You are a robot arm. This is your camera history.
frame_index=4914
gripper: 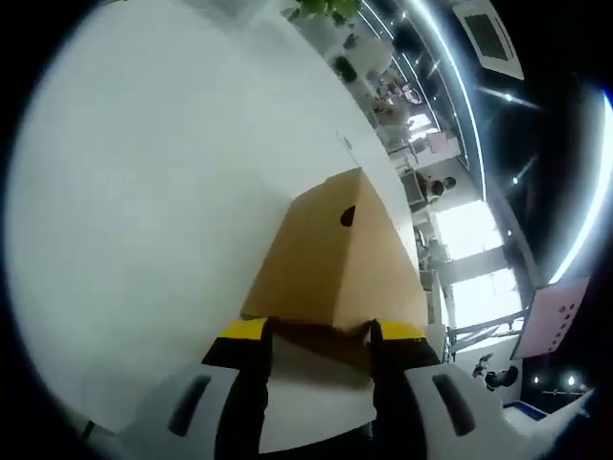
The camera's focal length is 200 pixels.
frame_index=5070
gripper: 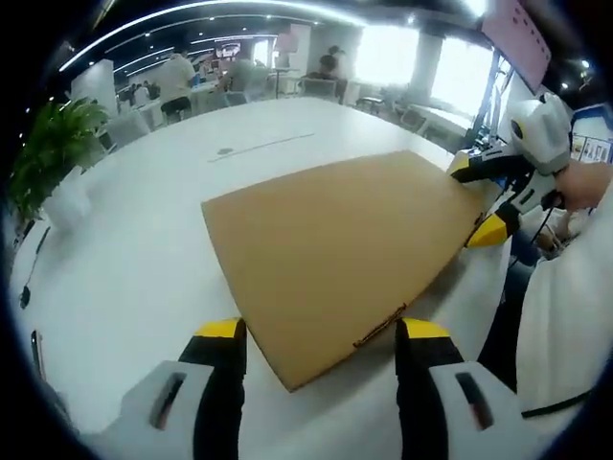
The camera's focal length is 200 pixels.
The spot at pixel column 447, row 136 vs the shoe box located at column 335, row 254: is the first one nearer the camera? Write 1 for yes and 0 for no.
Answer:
0
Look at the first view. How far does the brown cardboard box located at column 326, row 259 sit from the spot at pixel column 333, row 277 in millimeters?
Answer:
roughly 17 millimetres
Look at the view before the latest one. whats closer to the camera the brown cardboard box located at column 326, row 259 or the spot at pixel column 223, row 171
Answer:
The brown cardboard box located at column 326, row 259 is the nearer one.
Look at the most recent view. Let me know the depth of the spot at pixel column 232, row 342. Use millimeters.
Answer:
About 80 millimetres.
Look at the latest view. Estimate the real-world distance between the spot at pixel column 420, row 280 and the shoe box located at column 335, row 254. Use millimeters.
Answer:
They're about 59 millimetres apart.
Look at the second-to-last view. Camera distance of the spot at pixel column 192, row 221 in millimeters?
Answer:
The spot at pixel column 192, row 221 sits about 137 millimetres away.
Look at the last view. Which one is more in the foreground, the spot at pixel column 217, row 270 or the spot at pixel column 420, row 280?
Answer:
Looks like the spot at pixel column 420, row 280.
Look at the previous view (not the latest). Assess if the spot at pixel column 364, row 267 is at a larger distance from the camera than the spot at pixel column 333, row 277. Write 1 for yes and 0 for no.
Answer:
1
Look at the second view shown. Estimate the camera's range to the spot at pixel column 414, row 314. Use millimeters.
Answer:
Somewhere near 195 millimetres.
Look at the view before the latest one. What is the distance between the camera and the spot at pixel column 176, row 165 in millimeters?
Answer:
The spot at pixel column 176, row 165 sits about 131 millimetres away.
